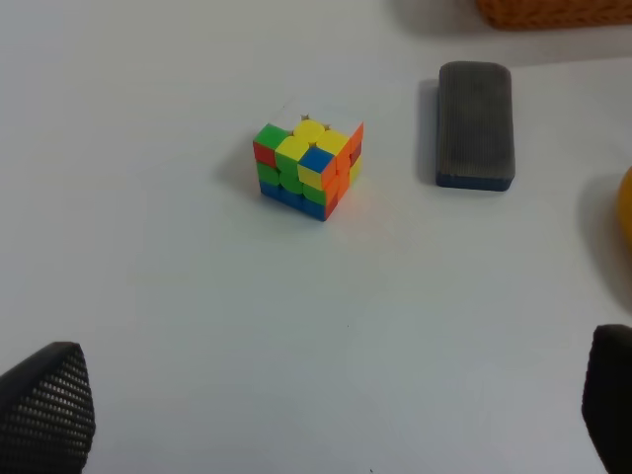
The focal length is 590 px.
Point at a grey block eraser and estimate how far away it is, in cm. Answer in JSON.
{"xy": [476, 124], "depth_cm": 38.5}
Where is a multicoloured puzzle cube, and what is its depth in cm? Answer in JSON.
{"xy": [308, 168], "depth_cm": 32.6}
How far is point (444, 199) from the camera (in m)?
0.368
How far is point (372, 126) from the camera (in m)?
0.400
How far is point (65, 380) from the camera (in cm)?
10.8
